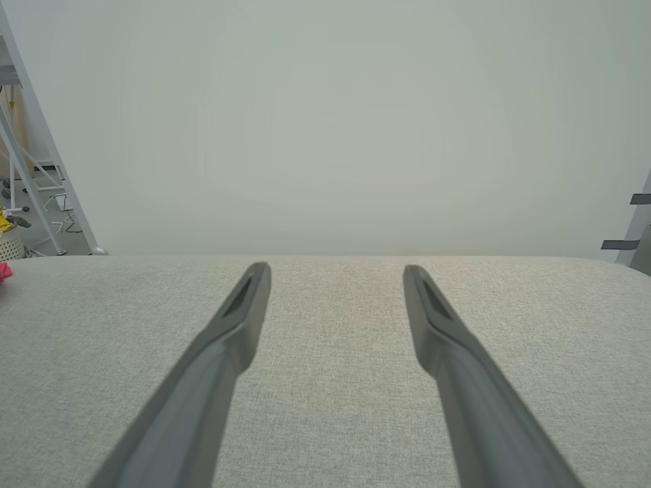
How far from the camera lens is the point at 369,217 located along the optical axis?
0.678 m

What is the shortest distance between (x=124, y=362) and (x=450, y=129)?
1.889 feet

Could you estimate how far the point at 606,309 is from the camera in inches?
13.85

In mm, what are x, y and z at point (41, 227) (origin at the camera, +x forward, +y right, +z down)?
(1722, -1501, -88)

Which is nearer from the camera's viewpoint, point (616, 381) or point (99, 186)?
point (616, 381)

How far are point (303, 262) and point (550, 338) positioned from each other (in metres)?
0.302

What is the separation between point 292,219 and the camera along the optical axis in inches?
27.94

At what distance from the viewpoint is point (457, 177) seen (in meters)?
0.613

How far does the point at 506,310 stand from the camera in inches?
13.82

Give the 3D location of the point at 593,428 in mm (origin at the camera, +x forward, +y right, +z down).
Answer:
(233, 193, 133)

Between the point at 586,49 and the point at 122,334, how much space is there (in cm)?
73.7

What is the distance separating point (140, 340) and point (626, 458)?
411 millimetres

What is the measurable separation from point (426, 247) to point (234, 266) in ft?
1.309

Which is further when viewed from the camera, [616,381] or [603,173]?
[603,173]

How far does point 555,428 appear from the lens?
234 millimetres

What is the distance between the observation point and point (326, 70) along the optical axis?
0.562m

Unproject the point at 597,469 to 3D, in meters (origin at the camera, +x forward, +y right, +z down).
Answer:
(0.209, 0.177, 0.147)

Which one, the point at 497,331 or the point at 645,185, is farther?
the point at 645,185

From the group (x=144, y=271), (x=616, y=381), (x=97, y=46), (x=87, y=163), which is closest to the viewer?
(x=616, y=381)

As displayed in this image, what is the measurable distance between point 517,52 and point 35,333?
29.43 inches

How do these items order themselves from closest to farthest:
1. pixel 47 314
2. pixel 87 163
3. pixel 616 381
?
pixel 616 381 → pixel 47 314 → pixel 87 163

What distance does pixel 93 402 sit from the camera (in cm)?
27.4

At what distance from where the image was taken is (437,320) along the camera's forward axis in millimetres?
85
